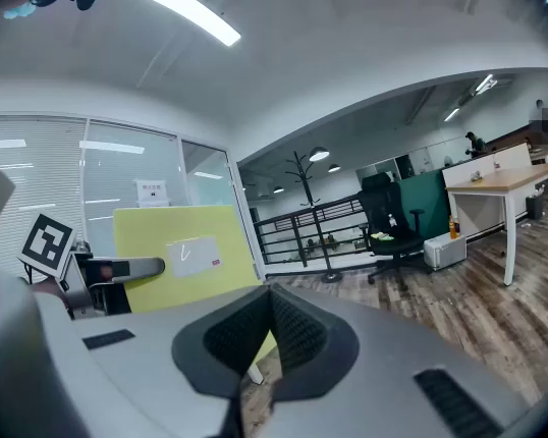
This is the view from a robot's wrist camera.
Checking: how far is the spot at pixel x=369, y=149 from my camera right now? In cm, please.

504.5 cm

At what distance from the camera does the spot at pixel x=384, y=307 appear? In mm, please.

1044 mm

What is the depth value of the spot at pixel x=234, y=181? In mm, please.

2460 mm

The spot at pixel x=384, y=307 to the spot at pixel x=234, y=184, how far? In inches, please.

97.7 in

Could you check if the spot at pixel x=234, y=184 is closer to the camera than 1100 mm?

no

